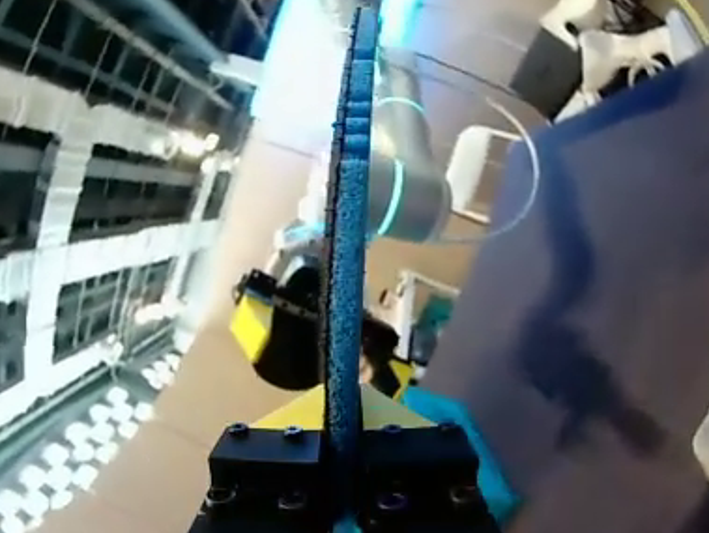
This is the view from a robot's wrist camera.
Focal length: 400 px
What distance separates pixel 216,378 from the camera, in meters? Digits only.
2.6
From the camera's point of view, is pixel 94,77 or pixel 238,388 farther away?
pixel 94,77
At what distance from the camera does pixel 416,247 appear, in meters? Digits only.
2.5
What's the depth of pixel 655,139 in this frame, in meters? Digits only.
0.4
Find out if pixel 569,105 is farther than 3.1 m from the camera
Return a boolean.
false
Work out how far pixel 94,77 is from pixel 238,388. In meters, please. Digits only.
4.3
